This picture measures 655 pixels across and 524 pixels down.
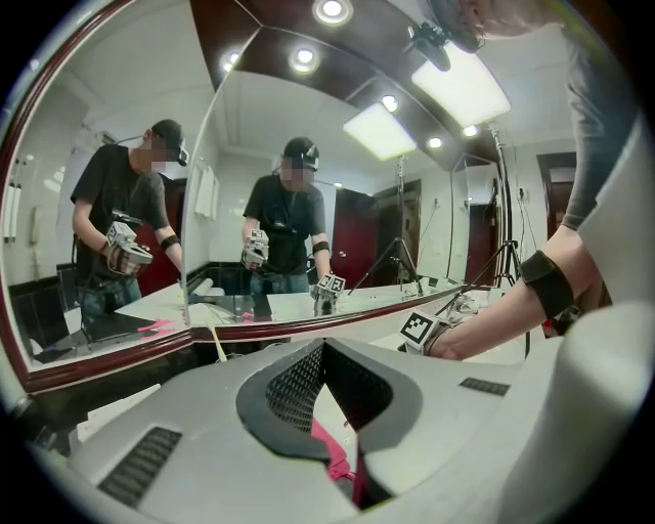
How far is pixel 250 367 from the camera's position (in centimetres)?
6.5

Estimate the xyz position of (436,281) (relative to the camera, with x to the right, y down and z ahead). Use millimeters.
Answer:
(1089, 226, 1286)

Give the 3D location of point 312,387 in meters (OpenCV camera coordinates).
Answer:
(-0.007, 0.086, 0.085)

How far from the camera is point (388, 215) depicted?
6.890ft

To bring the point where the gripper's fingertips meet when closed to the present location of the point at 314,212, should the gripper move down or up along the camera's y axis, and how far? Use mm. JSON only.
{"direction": "up", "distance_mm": 338}

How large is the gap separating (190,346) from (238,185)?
1699 millimetres

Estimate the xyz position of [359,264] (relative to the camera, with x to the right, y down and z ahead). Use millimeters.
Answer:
(505, 84, 2119)

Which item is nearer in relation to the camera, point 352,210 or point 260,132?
point 260,132

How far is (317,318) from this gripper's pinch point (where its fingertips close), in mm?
308

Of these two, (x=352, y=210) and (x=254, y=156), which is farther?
(x=352, y=210)

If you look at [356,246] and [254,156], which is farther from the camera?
[356,246]

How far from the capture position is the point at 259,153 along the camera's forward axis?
4.900ft

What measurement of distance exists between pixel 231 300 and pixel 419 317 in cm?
86.2

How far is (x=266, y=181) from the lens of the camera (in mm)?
833

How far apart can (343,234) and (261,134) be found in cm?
146.6

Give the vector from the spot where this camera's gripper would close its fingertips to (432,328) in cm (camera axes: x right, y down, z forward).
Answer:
(19.4, 7.6, 12.8)

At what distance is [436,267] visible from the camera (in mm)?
1336

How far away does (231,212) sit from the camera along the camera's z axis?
58.45 inches

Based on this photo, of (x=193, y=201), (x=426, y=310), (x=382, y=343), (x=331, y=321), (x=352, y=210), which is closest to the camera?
(x=331, y=321)

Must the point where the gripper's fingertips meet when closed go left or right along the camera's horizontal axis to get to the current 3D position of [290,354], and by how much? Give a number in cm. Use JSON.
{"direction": "left", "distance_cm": 2.8}

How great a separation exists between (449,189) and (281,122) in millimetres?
1692

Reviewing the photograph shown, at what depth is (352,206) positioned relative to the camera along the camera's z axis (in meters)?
2.000

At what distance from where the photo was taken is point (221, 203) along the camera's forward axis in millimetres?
1424

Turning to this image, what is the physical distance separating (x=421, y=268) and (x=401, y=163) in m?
1.093

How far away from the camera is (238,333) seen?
0.306 m

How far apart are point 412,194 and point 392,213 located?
458mm

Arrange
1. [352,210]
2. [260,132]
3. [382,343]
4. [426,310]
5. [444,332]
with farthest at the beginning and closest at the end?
[352,210]
[260,132]
[426,310]
[382,343]
[444,332]
